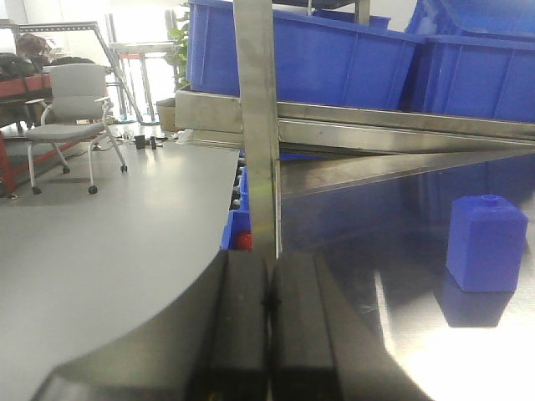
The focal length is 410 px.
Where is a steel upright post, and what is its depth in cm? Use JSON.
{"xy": [255, 125], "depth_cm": 71.9}
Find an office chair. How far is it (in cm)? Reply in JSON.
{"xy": [76, 109], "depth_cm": 308.4}
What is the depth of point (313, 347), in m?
0.07
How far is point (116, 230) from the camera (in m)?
2.16
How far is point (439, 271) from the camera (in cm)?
38.3
